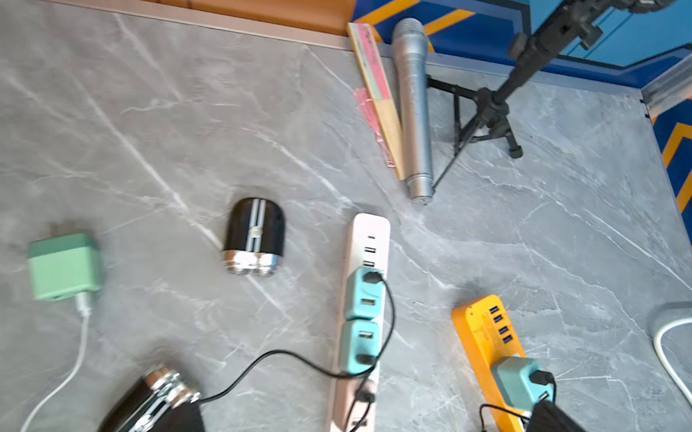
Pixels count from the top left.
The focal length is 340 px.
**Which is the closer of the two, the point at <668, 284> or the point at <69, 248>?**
The point at <69, 248>.

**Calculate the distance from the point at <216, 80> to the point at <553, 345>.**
Approx. 19.5 in.

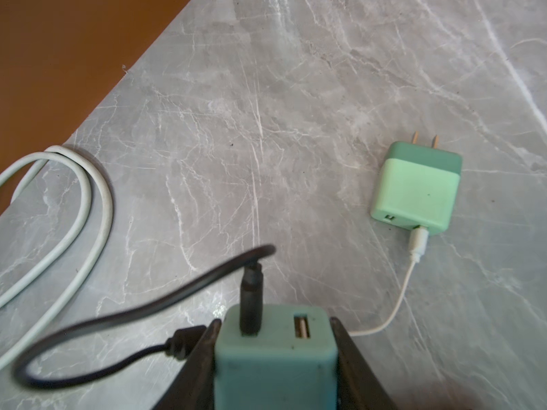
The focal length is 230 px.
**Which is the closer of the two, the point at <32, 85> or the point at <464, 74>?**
The point at <464, 74>.

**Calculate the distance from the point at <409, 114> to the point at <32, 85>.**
Approx. 14.1 in.

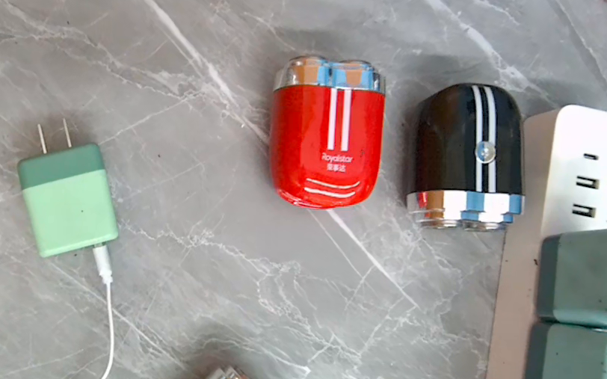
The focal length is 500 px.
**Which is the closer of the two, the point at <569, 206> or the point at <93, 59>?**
The point at <93, 59>.

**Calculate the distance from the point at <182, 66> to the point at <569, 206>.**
Approx. 8.4 in.

